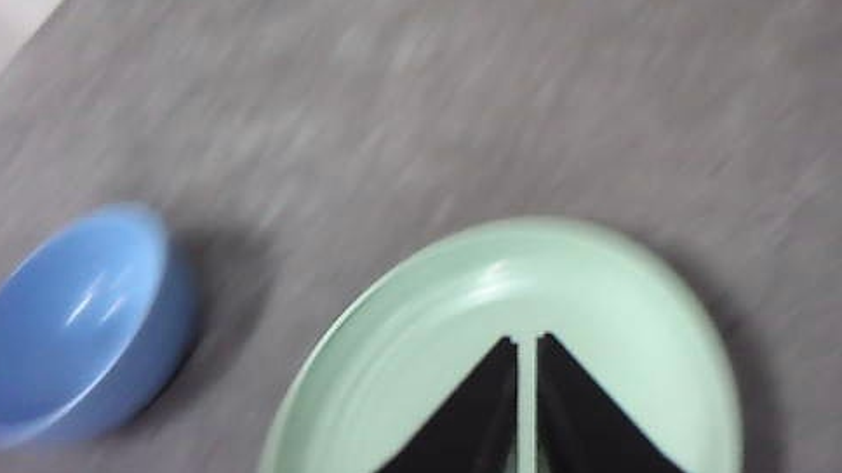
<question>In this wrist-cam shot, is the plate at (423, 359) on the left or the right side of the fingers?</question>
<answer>Left</answer>
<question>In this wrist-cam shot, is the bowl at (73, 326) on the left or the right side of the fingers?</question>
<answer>Left</answer>
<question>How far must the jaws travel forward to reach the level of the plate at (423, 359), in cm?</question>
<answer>20.2 centimeters</answer>
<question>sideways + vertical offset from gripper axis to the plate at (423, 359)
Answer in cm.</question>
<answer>4.7 centimeters left and 13.8 centimeters down</answer>
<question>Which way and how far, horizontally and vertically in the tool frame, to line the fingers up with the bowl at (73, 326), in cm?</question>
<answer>26.7 centimeters left and 18.1 centimeters down</answer>
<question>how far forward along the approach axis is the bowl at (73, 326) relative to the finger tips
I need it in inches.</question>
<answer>11.8 inches</answer>
